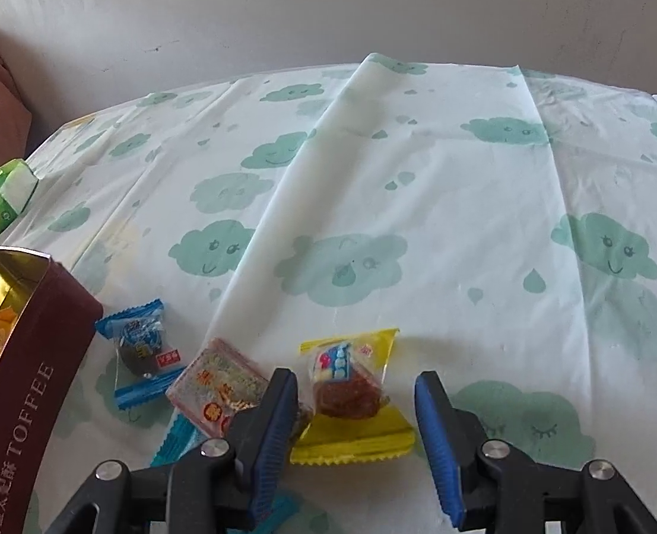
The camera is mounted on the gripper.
| distance from camera to pixel <499, 66> | 81.9 cm. |
| farther from viewpoint pixel <118, 121> vs pixel <467, 403> | Pixel <118, 121>. |
| depth reading for pixel <630, 203> | 16.9 cm. |
| camera-nearest of pixel <162, 258> and pixel <517, 91> | Pixel <162, 258>. |
